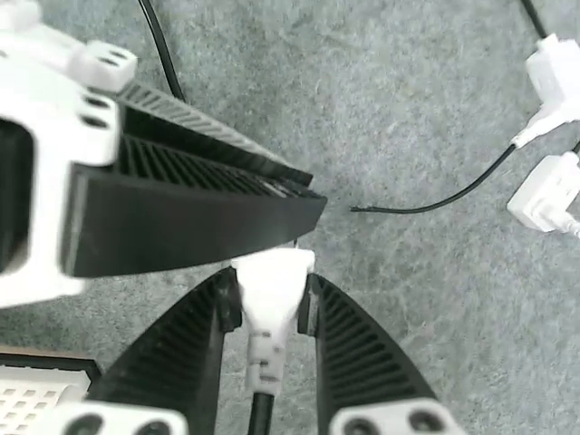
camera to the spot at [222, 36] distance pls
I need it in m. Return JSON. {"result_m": 0.253}
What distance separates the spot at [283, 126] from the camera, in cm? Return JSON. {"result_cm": 26.8}
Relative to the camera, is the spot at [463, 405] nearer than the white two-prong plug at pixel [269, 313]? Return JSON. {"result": false}
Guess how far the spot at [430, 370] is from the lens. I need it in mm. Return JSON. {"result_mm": 316}
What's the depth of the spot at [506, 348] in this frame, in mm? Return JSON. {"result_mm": 333}
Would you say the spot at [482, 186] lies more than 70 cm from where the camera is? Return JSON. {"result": false}
